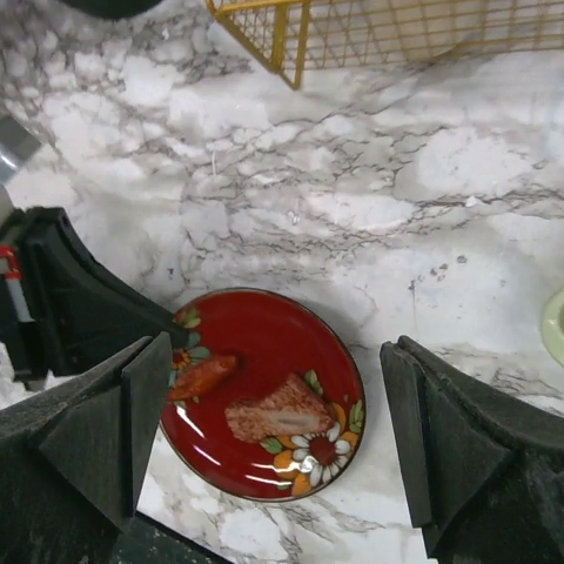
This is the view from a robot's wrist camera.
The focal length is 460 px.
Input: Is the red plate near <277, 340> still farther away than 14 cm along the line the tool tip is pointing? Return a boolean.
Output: False
